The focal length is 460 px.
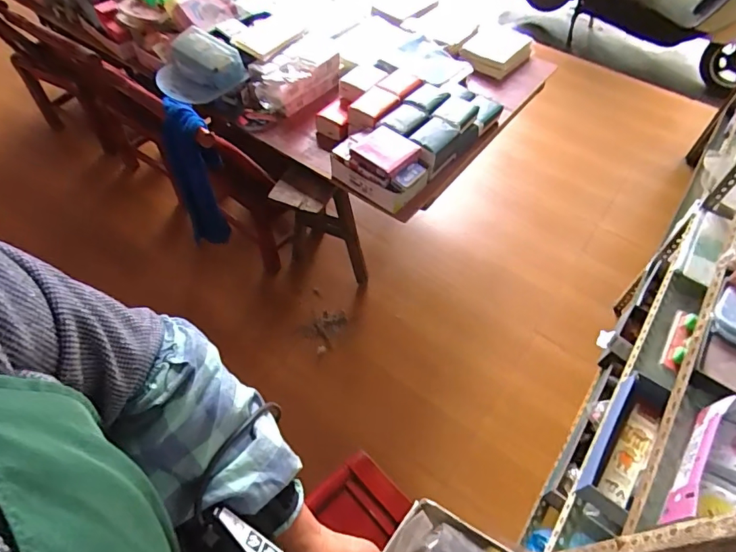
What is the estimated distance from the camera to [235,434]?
39.6 centimetres

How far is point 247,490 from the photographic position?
1.225ft

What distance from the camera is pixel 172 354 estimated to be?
36.1 cm

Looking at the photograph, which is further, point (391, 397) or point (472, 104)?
point (391, 397)

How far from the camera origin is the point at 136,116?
145.0 centimetres

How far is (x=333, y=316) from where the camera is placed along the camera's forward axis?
1.520 meters

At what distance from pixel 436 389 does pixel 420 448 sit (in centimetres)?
19.9

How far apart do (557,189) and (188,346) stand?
1830 millimetres

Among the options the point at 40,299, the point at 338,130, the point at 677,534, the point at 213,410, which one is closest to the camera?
the point at 40,299

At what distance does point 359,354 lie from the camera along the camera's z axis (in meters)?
1.486

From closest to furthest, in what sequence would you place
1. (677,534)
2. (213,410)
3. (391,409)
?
(213,410) < (677,534) < (391,409)

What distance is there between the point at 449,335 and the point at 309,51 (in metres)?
0.986

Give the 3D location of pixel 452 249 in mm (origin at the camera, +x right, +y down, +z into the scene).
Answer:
(315, -97, 1728)

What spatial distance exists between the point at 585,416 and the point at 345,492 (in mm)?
580

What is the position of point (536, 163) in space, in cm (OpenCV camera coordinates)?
(69.8, -46.7, 192.5)

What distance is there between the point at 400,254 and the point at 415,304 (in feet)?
0.653

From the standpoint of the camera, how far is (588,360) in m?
1.423

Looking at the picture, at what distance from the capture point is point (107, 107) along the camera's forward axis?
1579mm

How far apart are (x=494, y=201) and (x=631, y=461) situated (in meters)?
1.197

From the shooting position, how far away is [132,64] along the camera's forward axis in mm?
1311

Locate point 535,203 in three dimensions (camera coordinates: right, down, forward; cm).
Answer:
(66.4, -28.8, 184.1)

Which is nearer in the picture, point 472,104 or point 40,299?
point 40,299

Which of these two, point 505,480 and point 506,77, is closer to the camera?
point 505,480
